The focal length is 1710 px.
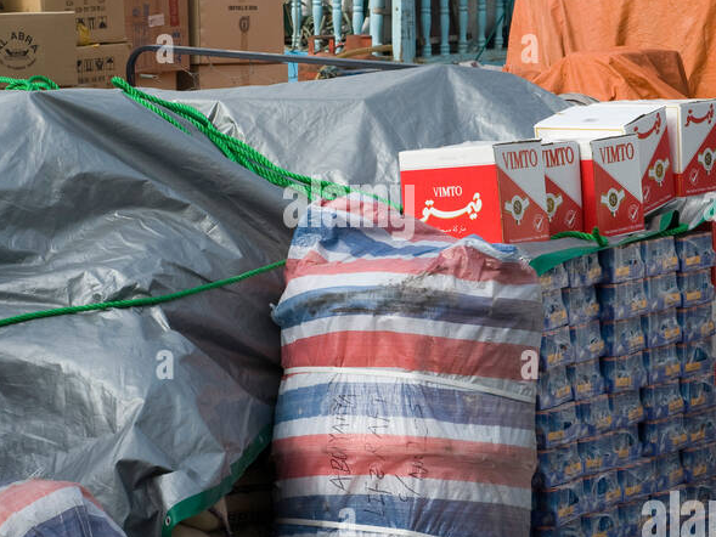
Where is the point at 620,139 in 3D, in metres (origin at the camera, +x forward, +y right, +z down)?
(6.06, 0.93, -0.46)

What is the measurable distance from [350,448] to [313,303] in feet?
1.61

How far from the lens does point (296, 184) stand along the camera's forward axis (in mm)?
6201

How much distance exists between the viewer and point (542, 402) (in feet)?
18.1

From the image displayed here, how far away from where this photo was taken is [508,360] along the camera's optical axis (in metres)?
5.21

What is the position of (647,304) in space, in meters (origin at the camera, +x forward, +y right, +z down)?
(6.02, 1.02, 0.13)

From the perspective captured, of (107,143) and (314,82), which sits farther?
(314,82)

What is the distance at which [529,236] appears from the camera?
5647mm

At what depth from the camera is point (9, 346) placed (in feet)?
17.0

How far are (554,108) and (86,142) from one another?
93.8 inches

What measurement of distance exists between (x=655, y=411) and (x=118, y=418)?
204cm

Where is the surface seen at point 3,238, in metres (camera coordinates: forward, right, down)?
(5.51, -1.15, -0.10)

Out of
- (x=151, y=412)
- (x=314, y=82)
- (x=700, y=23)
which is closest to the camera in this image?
(x=151, y=412)

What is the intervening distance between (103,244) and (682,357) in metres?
2.14

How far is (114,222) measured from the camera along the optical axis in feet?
18.5

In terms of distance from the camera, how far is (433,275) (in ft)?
16.9

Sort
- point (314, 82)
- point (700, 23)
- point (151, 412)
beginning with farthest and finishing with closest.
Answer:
1. point (700, 23)
2. point (314, 82)
3. point (151, 412)

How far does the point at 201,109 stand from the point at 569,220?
4.96ft

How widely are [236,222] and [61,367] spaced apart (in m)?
1.02

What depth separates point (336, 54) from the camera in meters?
15.1

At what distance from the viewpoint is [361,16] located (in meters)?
15.5

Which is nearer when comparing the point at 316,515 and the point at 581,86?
the point at 316,515

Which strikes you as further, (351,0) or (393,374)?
(351,0)
